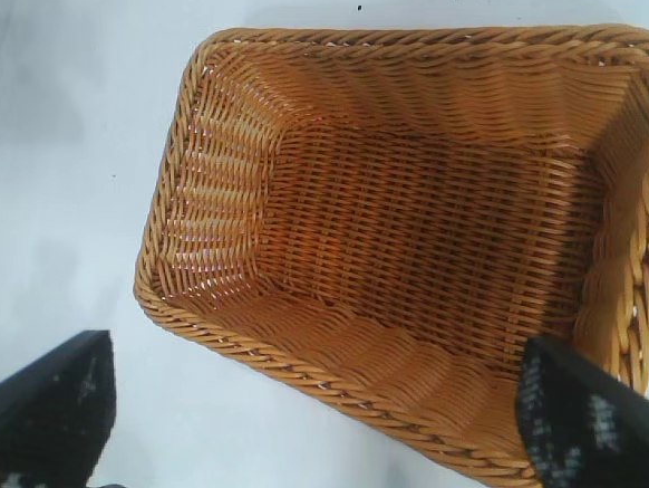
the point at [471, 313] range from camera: 12.8 inches
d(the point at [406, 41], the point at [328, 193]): 5.0 inches
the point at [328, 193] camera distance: 15.2 inches
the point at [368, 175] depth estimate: 14.6 inches
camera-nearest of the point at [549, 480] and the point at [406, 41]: the point at [549, 480]
